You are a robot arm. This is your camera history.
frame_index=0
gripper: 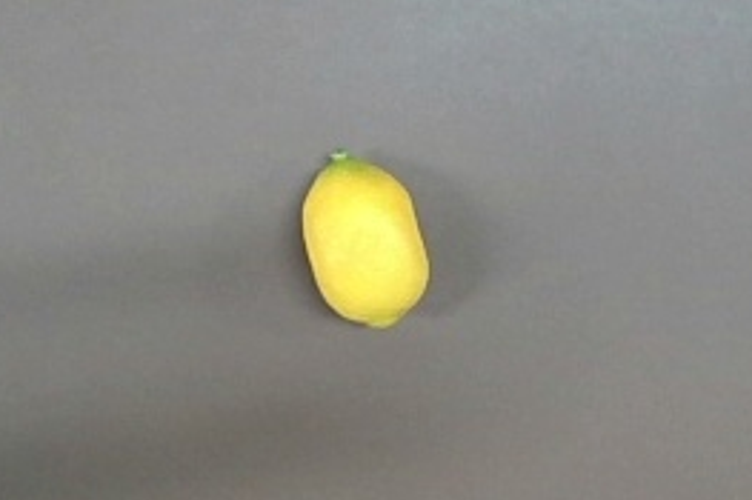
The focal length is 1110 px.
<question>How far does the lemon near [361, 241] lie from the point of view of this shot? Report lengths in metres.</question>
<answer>About 0.551 m.</answer>
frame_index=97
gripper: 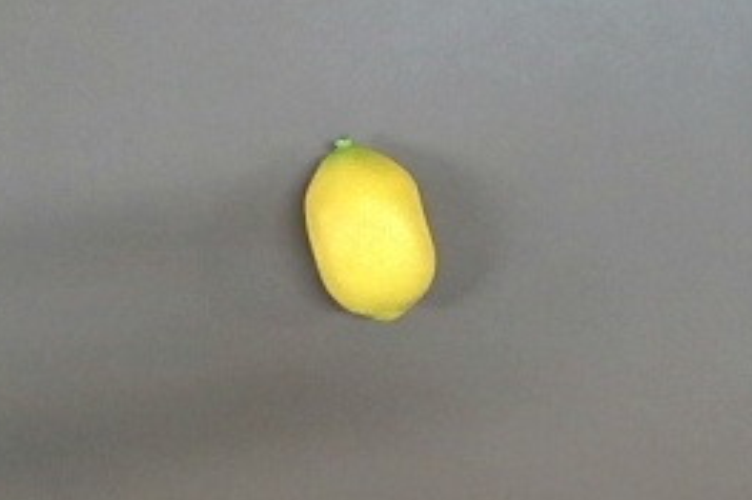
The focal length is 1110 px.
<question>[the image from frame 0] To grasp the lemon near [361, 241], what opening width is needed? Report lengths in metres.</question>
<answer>About 0.060 m.</answer>
